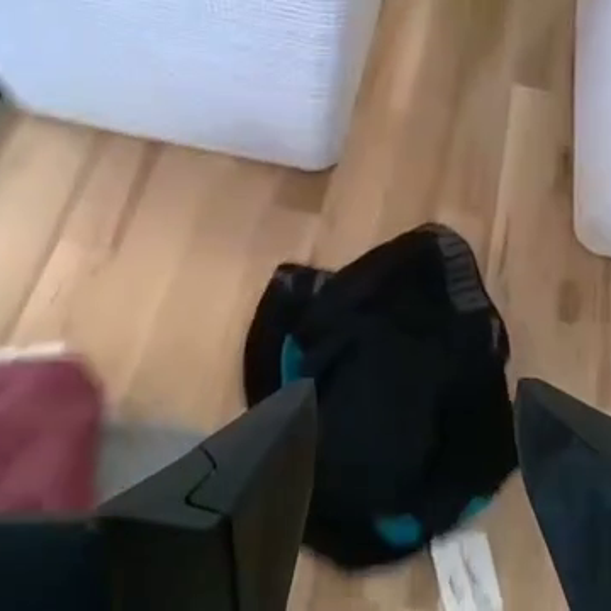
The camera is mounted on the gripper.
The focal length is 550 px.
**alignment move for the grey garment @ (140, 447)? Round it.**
left 14cm and down 13cm

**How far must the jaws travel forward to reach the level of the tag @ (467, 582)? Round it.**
16cm

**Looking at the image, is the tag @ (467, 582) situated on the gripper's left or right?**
right

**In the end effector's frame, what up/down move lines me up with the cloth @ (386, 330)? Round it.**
down 7cm

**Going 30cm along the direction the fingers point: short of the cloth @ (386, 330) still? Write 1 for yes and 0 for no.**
0

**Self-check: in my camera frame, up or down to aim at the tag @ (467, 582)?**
down

